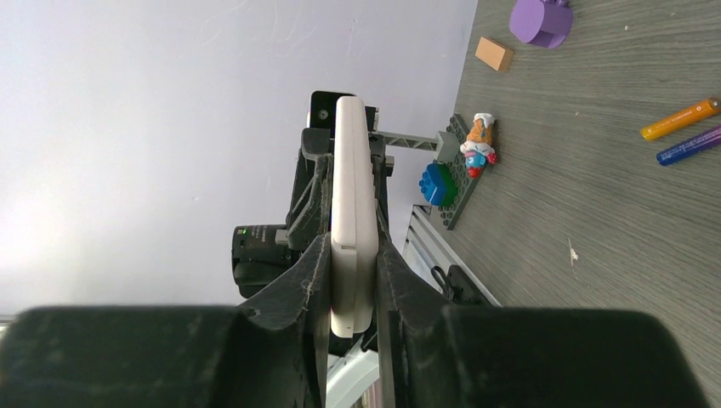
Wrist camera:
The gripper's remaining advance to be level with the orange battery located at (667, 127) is 11.2 cm.
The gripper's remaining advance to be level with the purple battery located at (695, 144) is 8.9 cm.
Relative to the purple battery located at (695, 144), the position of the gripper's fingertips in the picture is lower.
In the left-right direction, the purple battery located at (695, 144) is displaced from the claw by 20.7 cm to the right.
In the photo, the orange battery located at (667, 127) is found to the right of the gripper.
